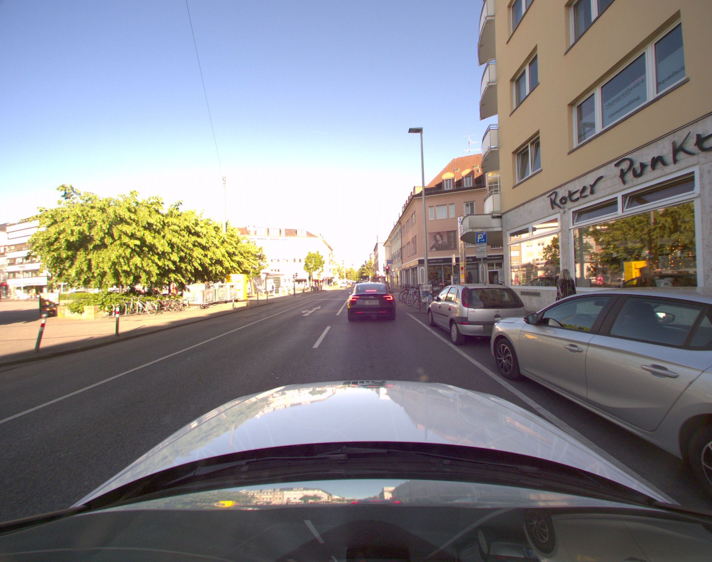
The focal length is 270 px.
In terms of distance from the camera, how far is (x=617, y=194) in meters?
6.98

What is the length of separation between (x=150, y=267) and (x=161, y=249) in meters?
1.11

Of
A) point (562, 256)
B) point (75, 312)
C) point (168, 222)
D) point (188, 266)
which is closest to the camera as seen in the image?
point (562, 256)

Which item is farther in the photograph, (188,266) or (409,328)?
(188,266)

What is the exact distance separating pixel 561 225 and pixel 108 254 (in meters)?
19.6

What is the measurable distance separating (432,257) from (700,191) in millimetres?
25520

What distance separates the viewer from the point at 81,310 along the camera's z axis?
1287 centimetres

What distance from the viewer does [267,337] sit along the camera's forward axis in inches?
296

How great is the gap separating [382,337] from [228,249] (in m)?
19.5

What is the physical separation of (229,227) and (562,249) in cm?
2596

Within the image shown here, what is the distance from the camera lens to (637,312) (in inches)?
95.8

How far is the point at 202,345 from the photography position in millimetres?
6714

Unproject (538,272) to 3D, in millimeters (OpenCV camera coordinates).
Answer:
(7028, -289, 10558)

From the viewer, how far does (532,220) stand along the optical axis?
10.4m

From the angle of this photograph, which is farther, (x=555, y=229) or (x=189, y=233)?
(x=189, y=233)

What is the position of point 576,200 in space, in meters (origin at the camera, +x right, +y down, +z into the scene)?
(6.66, -2.40, 8.22)

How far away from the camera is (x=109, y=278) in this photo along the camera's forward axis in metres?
13.7

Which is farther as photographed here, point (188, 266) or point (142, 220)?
point (188, 266)

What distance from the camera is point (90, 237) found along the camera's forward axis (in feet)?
44.4

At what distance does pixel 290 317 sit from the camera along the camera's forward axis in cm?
1188

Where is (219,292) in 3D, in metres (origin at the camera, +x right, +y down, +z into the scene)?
(-10.67, 0.98, 20.03)

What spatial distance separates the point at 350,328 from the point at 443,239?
24609 mm

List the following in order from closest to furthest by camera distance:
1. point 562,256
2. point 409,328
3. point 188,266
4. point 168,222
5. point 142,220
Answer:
1. point 409,328
2. point 562,256
3. point 142,220
4. point 168,222
5. point 188,266
